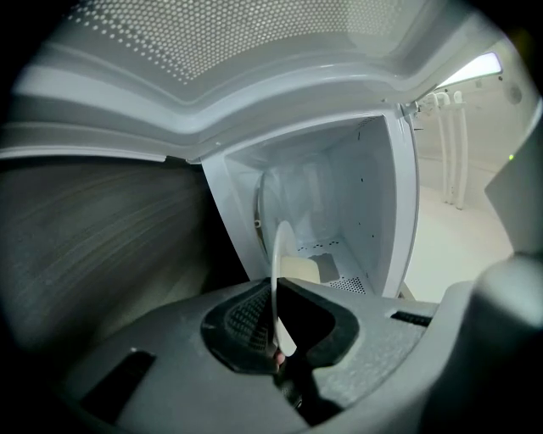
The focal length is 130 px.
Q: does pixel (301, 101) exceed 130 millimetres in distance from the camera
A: Nope
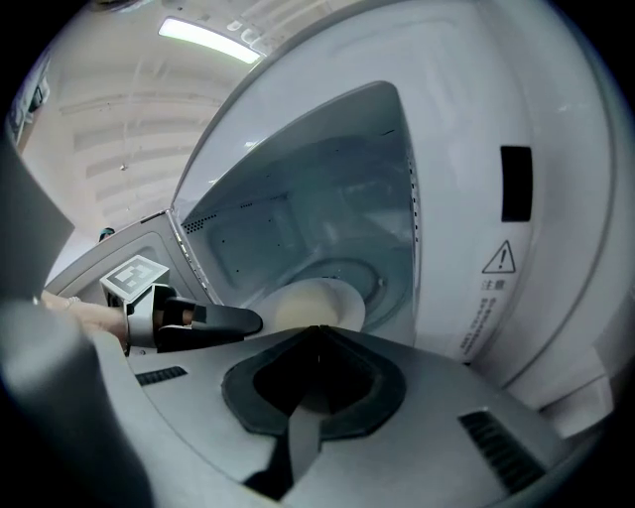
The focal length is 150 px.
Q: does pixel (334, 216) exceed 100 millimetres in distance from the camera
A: Yep
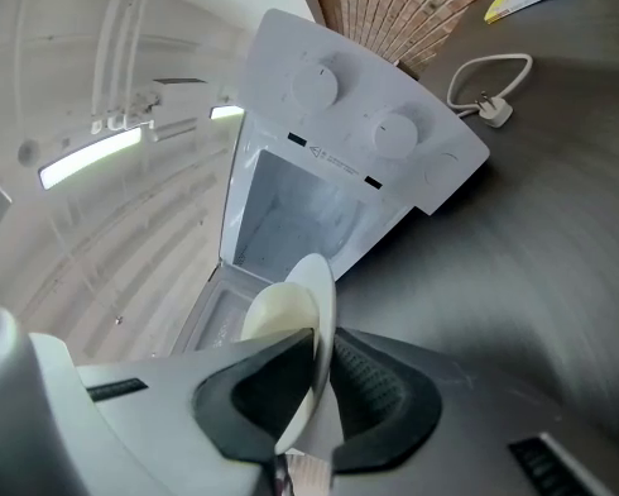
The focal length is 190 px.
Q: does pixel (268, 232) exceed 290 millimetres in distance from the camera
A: Yep
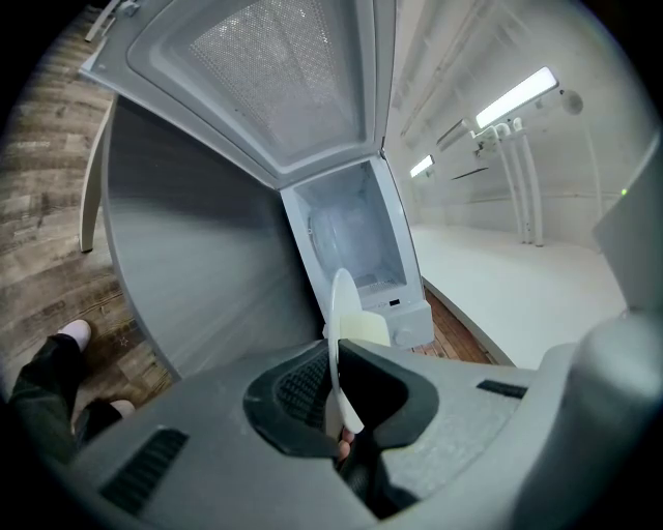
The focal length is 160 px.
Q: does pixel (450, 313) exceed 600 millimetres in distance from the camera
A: Yep
